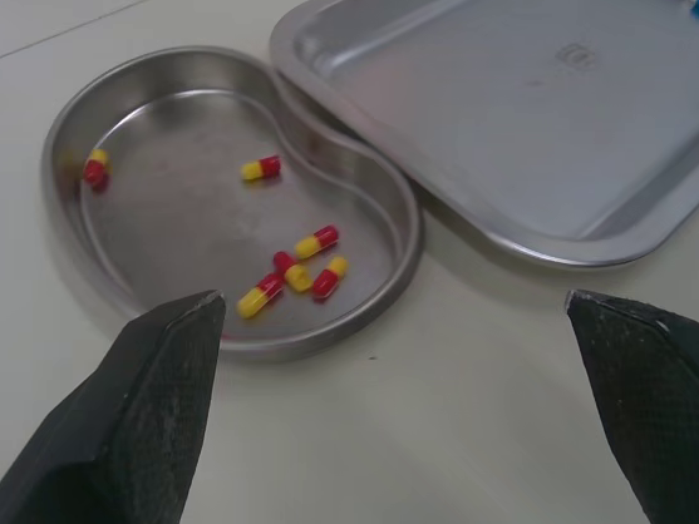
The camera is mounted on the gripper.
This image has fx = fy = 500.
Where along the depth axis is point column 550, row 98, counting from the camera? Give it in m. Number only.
0.256
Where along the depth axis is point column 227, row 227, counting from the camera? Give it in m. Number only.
0.213
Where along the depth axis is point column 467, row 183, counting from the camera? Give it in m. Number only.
0.216
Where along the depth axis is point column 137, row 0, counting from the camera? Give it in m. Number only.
0.334
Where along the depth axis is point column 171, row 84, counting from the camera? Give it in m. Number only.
0.251
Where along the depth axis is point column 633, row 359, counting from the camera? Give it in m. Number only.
0.079
